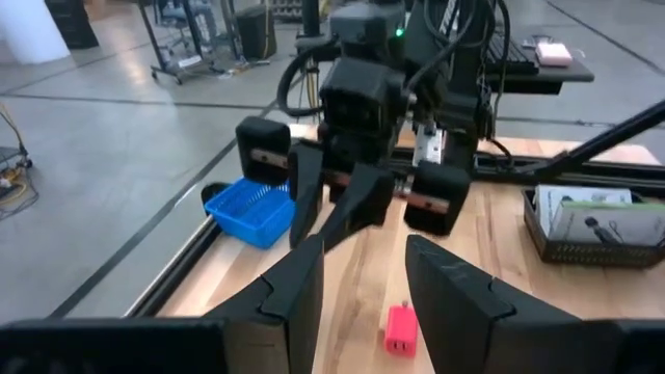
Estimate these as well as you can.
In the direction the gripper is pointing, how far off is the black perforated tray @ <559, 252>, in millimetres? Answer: 280 millimetres
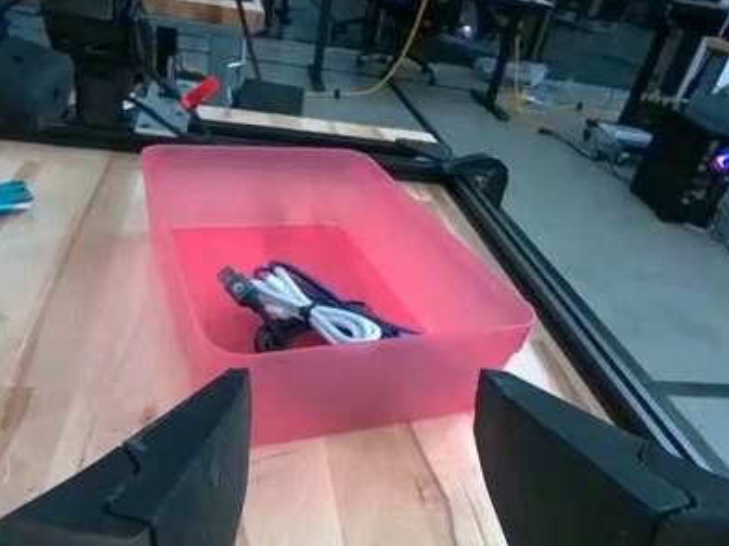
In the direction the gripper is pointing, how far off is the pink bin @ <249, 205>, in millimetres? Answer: 407 millimetres
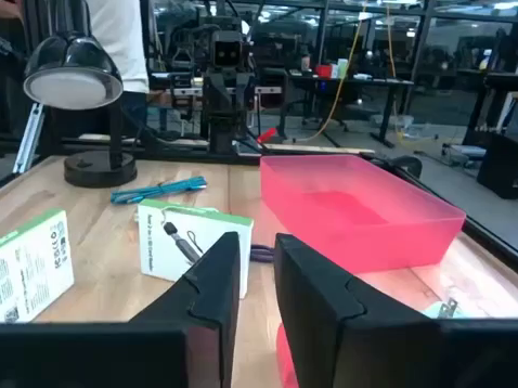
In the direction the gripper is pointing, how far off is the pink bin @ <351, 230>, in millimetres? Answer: 241 millimetres
